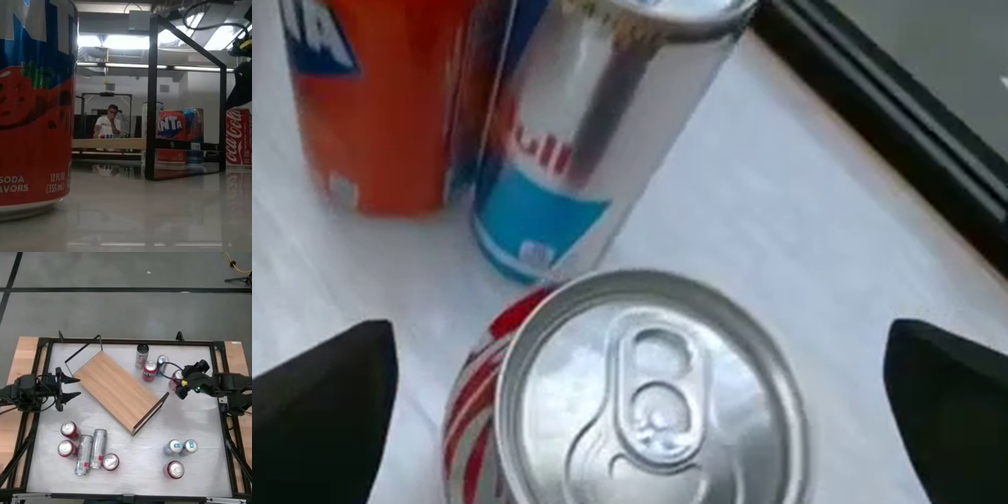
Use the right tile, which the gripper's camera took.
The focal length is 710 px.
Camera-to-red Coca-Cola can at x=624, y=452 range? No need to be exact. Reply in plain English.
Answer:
Along the camera's viewing axis, the red Coca-Cola can at x=624, y=452 is 11 cm out.
